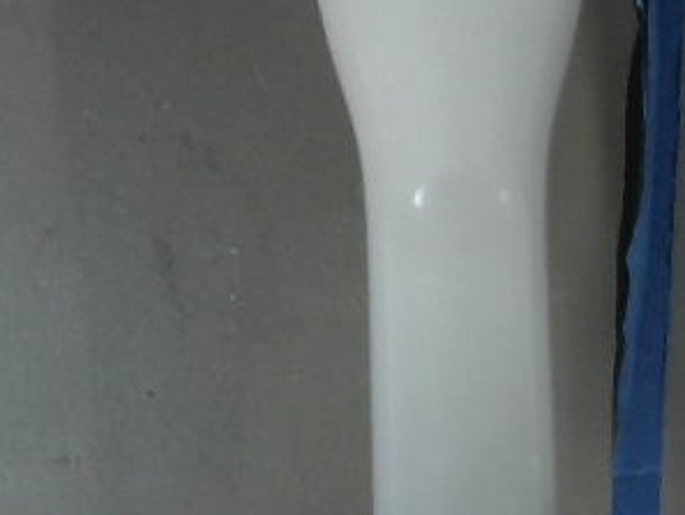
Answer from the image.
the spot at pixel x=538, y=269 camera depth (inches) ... 5.4
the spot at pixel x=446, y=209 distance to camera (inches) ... 5.3
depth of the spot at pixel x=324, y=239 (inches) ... 8.1
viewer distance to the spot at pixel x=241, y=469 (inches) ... 8.5
